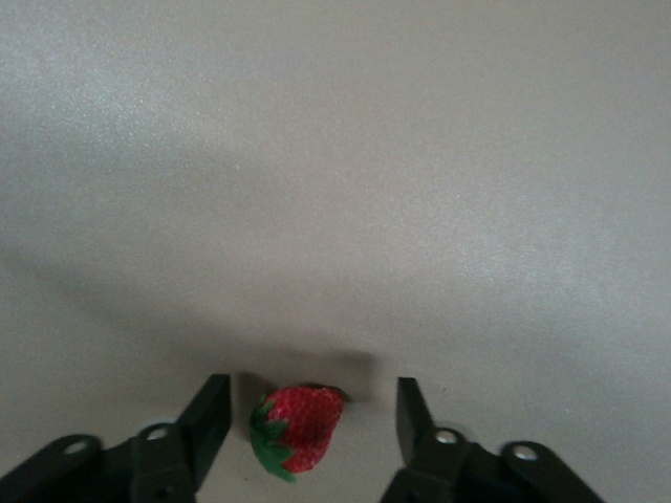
> How far is point 470,61 from where the picture was taken, in inches?
6.0
> Which one is more in the foreground, point 559,304 or point 60,108?
point 60,108
> Between point 47,343 and point 559,304, how far is it, in inches?
7.9
> What's the camera depth reading for point 47,343, in inches?
5.9
> Find the real distance, not the image one, between point 60,108 and point 382,278. (in inches)
5.2
> How far does the camera sit from point 382,278, in inches?
6.2
